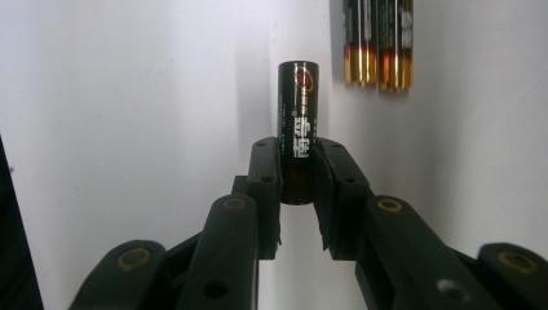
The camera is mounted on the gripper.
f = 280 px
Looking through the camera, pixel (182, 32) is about 0.126 m away.
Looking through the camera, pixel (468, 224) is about 0.148 m away.
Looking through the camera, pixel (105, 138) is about 0.132 m away.
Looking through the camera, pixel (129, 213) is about 0.139 m away.
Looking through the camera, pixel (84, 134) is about 0.131 m away.
